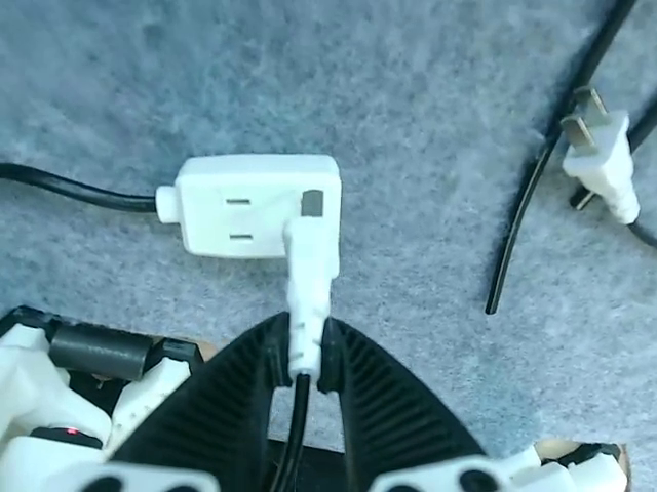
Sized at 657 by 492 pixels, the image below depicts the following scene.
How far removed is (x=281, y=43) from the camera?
132mm

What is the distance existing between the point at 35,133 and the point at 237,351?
0.318ft

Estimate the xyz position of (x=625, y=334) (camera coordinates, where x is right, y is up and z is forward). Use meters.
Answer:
(0.123, -0.038, 0.200)

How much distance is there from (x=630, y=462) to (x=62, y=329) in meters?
0.287

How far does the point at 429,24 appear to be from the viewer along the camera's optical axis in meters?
0.132

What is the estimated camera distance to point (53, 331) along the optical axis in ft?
0.582

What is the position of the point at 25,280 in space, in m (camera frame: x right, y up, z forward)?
(-0.114, -0.012, 0.168)

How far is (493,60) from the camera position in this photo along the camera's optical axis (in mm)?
138

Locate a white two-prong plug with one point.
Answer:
(309, 269)

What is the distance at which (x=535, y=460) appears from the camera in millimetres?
227

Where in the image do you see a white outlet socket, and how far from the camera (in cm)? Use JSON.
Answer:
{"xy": [241, 204], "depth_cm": 13.8}

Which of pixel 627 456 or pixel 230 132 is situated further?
pixel 627 456

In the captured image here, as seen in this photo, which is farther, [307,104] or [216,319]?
[216,319]

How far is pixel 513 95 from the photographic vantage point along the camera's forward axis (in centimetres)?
14.4

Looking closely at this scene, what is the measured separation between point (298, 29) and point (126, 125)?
0.196 ft

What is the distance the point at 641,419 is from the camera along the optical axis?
0.762ft

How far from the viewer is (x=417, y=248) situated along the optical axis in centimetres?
17.1

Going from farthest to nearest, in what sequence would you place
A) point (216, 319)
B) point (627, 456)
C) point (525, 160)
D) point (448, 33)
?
point (627, 456), point (216, 319), point (525, 160), point (448, 33)

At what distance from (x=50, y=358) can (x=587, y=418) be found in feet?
0.789
